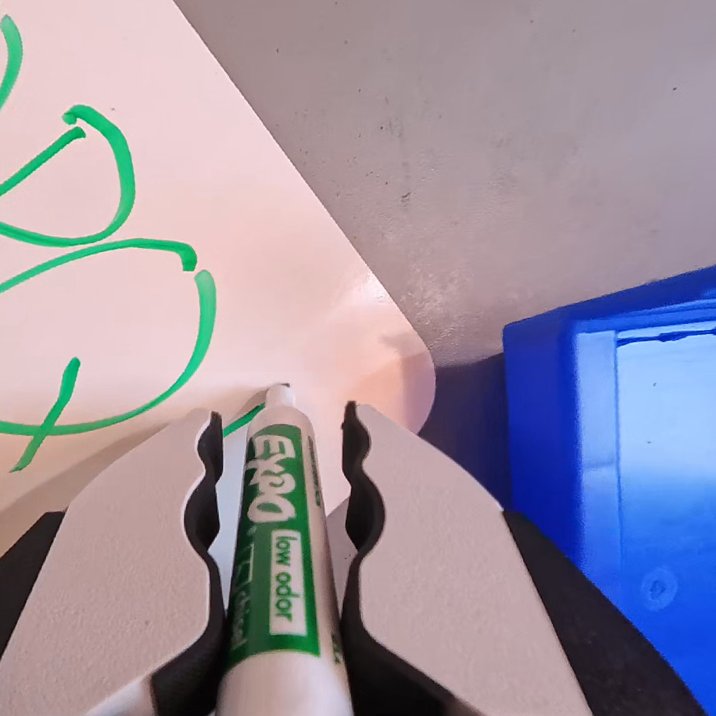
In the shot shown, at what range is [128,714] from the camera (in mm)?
55

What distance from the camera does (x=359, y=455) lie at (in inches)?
4.44

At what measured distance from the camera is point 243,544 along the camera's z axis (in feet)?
0.286

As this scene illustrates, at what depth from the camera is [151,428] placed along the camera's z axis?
15.0 cm

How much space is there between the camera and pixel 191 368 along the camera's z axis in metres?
0.155

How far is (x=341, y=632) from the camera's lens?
7.5 centimetres

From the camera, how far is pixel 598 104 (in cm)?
20.7

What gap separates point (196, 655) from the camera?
0.062m
